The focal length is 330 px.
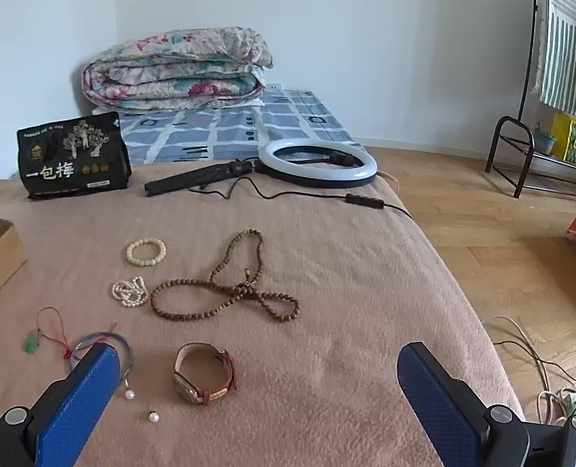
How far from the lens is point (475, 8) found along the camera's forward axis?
4.485ft

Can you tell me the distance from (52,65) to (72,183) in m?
0.73

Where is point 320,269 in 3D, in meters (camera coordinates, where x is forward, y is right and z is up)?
(0.415, 0.042, -0.045)

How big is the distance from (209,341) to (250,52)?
1070mm

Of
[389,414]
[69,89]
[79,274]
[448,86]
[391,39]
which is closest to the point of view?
[389,414]

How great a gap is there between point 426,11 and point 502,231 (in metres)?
1.23

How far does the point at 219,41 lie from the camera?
3.389ft

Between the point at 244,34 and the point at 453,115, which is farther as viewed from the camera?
the point at 453,115

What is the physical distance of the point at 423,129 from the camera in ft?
5.93

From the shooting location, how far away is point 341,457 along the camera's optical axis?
220 mm

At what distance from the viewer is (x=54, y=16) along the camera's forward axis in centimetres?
78.0

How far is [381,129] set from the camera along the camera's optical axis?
5.904 ft

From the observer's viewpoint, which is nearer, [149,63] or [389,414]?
[389,414]

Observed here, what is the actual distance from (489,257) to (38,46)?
5.637 feet

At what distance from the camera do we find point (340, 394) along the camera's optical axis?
10.58 inches

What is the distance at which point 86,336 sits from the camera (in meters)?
0.29

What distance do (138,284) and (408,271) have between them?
13.65 inches

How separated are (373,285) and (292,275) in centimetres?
10.1

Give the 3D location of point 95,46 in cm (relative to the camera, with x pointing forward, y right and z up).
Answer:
(114.0, -84.7, 87.4)

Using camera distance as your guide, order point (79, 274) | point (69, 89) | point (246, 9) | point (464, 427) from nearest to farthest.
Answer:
point (464, 427)
point (79, 274)
point (69, 89)
point (246, 9)

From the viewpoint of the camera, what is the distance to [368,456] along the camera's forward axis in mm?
220

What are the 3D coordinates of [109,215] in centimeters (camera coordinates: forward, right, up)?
(50.0, -30.0, 3.3)

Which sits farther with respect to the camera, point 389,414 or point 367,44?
point 367,44
